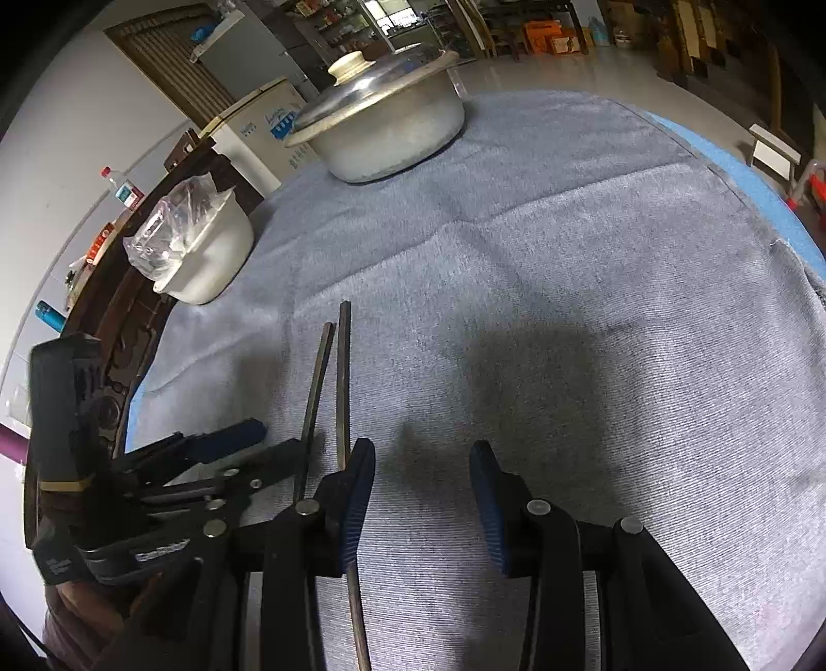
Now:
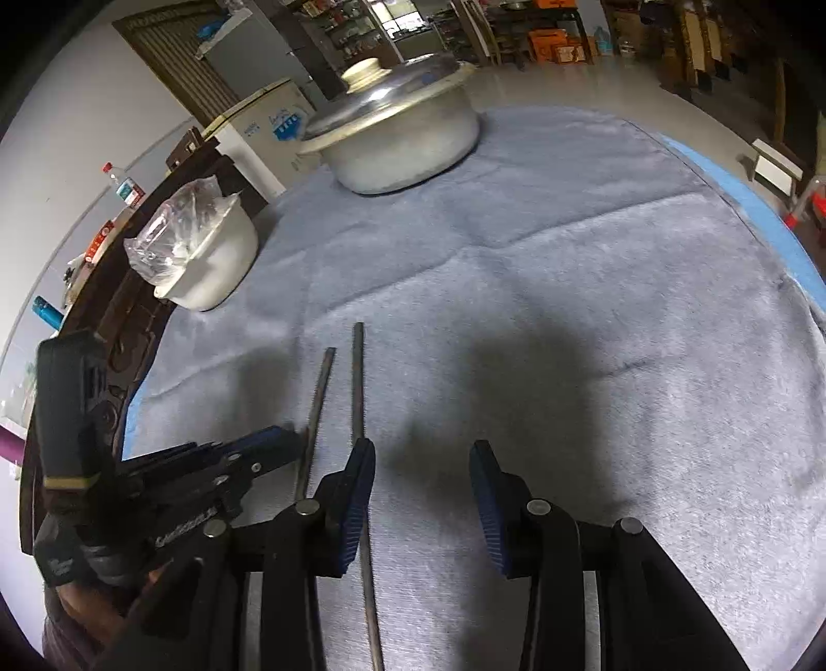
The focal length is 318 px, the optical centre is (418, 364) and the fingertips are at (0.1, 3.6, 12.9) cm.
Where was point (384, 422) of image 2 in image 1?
[367, 395]
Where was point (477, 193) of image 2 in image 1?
[460, 173]
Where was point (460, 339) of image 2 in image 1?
[441, 310]
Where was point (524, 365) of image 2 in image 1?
[507, 337]
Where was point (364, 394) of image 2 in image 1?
[349, 369]
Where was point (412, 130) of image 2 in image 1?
[396, 117]
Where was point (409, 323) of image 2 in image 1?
[392, 298]
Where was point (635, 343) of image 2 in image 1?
[619, 306]
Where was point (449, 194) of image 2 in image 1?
[434, 177]
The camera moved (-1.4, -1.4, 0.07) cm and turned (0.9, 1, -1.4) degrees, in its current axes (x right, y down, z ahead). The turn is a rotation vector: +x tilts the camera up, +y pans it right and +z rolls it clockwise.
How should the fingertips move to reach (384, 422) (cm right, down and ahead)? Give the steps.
Match in image 1: (367, 395)
Lens distortion: small
Corrected for the turn = (367, 395) rotated by (-0.9, -1, 1.4) degrees = (360, 399)
Disparity in x = 360 - 384 = -24 px
Pixels from centre = 360 - 418 = -58 px
Depth = (focal length * move right - pixels from centre * move ahead) / disparity = (318 * (-1.4) - (-58) * 0.07) / (-24) = (-445.2 - (-4.06)) / (-24) = -441.14 / (-24) = 18.4 cm
Right of the camera = (x - centre x) * depth / focal length = (384 - 418) * 18.4 / 318 = -2.0 cm
Down from the camera = (y - centre y) * depth / focal length = (422 - 364) * 18.4 / 318 = 3.4 cm
Offset = (right, down, depth) - fingertips = (-2.0, 3.4, 18.4) - (0.1, 3.6, 12.9) = (-2.1, -0.2, 5.5) cm
Between the fingers? no
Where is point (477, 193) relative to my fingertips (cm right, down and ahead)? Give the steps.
Match in image 1: (460, 173)
Lens distortion: noticeable, but triangulation still works here
Corrected for the turn = (460, 173) rotated by (-0.9, -1, 1.4) degrees = (459, 181)
Disparity in x = 459 - 477 = -18 px
Pixels from centre = 459 - 418 = 41 px
Depth = (focal length * move right - pixels from centre * move ahead) / disparity = (318 * (-1.4) - 41 * 0.07) / (-18) = (-445.2 - 2.87) / (-18) = -448.07 / (-18) = 24.9 cm
Right of the camera ≈ 5.2 cm
Down from the camera ≈ -15.2 cm
Offset = (right, down, depth) - fingertips = (5.2, -15.2, 24.9) - (0.1, 3.6, 12.9) = (5.1, -18.8, 12.0) cm
Between the fingers? no
